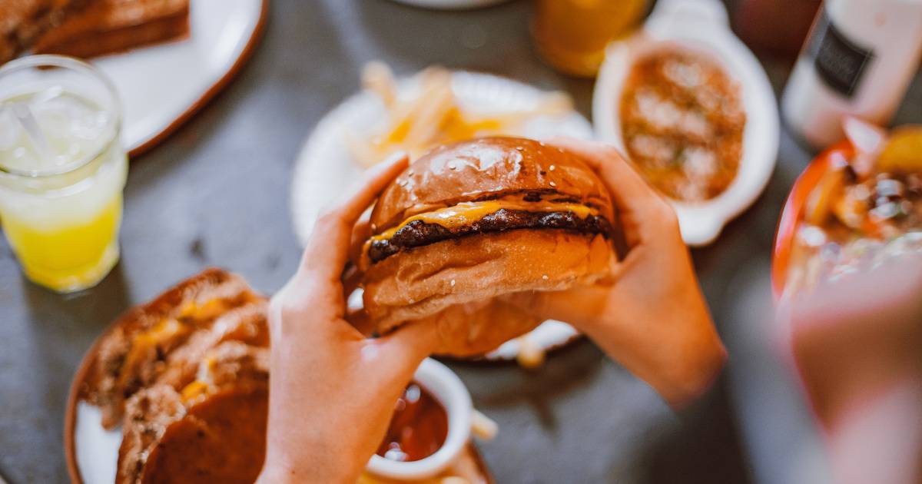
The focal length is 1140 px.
How wide does the sandwich with cheese at (483,239) measure?

12.0 cm.

How long is it, the bottom bun at (479,280)?

11.5 cm.

Can you tell how far the sandwich with cheese at (483,239) is from the camera?

50.7 cm.

How long is the beef patty at (484,227) from one end to the other?

10.6 cm.

